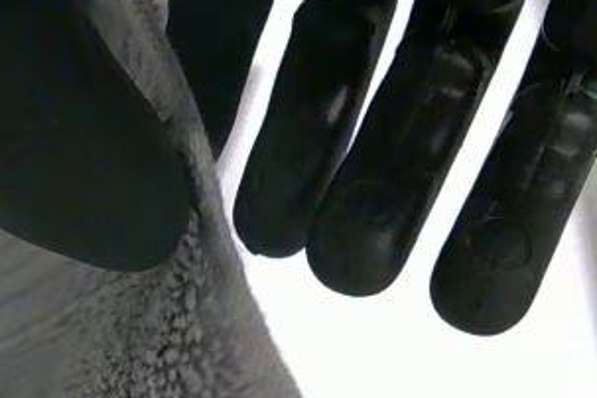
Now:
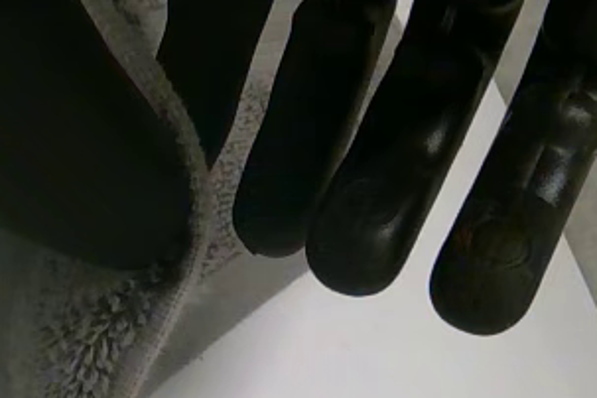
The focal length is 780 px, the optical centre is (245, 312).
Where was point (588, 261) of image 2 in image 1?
out of view
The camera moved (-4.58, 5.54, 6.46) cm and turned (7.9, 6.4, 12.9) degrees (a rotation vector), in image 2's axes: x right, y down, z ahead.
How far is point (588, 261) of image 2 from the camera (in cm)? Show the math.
Same point in image 1: out of view, so can't triangulate
Depth ≈ 62.3 cm
